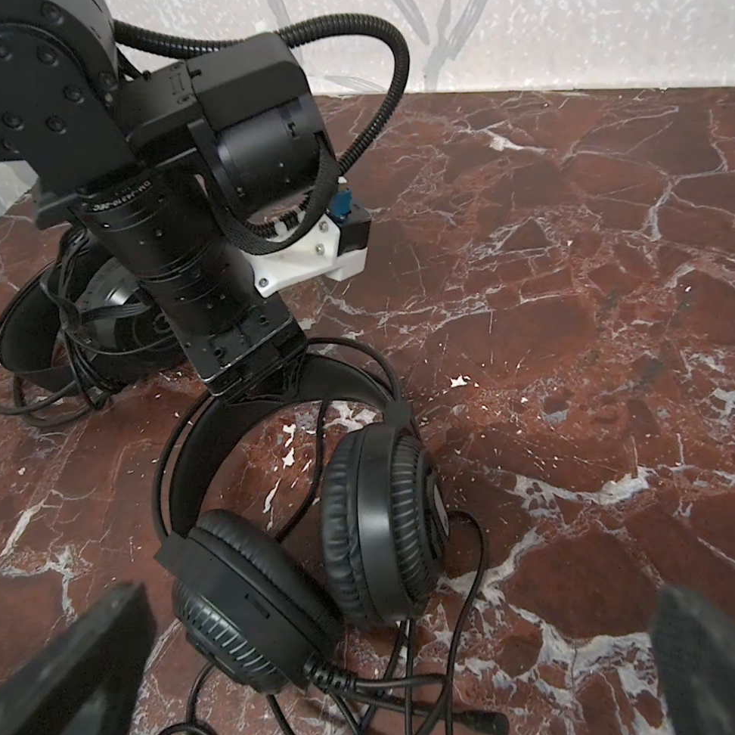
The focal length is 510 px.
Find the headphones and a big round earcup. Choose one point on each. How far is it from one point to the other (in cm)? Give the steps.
Headphones: pixel (258, 616), depth ≈ 24.5 cm
Big round earcup: pixel (415, 525), depth ≈ 24.8 cm
Gap across the image ≈ 8.5 cm
Depth gap = 24.8 - 24.5 = 0.3 cm
Straight-line distance = √(gap across the image² + depth gap²) = √(8.5² + 0.3²) = 8.5 cm
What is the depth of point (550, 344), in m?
0.41
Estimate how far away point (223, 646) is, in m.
0.24
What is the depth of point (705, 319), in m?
0.39
